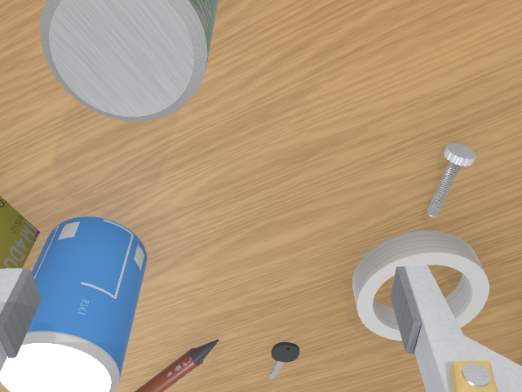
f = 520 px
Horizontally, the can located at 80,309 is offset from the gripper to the left.
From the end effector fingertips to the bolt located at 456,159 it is 255 millimeters.
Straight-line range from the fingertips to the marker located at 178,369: 379 millimeters.
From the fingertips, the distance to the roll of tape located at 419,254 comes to 282 millimeters.
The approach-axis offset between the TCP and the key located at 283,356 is 212 millimeters.
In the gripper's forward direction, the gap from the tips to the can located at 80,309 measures 126 millimeters.
